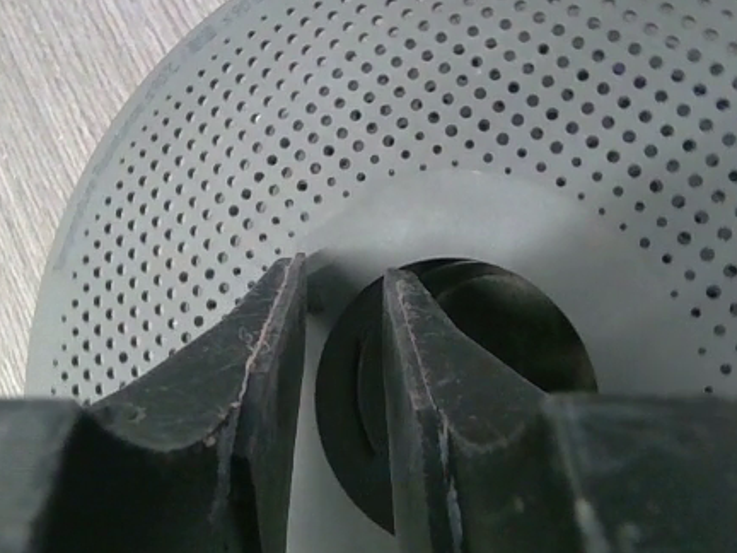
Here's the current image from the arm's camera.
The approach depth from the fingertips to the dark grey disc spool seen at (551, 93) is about 19 mm.
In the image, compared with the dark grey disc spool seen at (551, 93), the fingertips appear lower.
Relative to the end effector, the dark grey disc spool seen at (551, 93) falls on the right.
